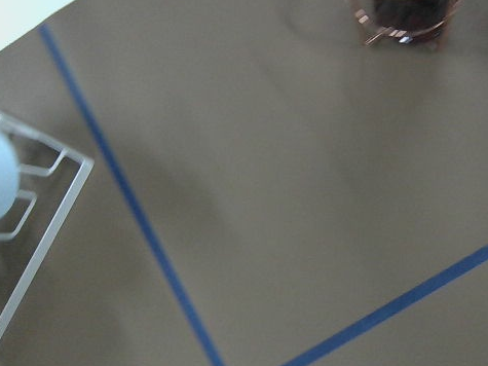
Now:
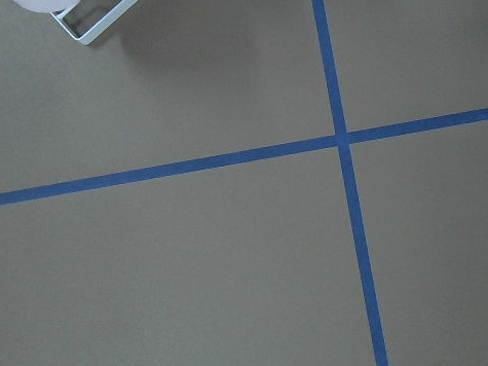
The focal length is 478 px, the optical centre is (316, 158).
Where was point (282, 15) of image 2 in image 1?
[139, 292]
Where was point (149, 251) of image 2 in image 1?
out of view
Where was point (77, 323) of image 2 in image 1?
out of view
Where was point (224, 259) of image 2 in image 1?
out of view
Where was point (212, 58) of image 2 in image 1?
[88, 358]
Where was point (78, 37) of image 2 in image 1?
out of view
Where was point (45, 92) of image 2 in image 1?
out of view
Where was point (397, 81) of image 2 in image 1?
[268, 319]
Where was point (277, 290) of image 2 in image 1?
out of view
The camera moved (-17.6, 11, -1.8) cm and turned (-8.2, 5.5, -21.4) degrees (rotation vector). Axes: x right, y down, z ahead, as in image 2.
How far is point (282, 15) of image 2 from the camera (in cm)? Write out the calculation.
Match in image 1: (139, 292)
Lens distortion: small
Corrected for the turn = (139, 292) rotated by (8.2, -5.5, 21.4) degrees = (64, 143)
Parallax in x = 64 - 282 = -218 px
Pixels from centre = 64 - 316 = -252 px
Depth = (focal length · move right - pixels from centre · move ahead) / parallax = (478 · (-17.6) - (-252) · (-1.8)) / (-218) = (-8412.8 - 453.6) / (-218) = -8866.4 / (-218) = 40.7 cm
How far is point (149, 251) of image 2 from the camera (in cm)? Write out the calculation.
Match in image 1: out of view, so can't triangulate
Depth ≈ 40.2 cm
